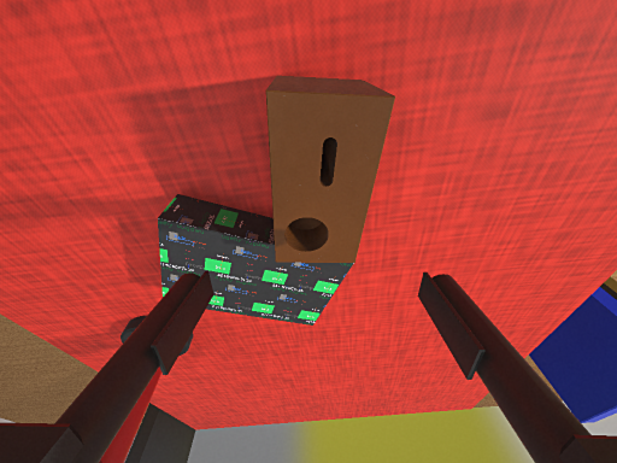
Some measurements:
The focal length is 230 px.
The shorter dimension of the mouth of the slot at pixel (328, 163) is 7 millimetres.
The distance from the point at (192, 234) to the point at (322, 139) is 132 millimetres.
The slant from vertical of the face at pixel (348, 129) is 90°.
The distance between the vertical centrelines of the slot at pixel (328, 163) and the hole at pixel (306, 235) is 50 millimetres.
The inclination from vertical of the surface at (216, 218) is 0°.
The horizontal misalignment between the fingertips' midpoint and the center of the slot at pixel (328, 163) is 41 millimetres.
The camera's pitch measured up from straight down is 38°.
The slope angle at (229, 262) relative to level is 0°.
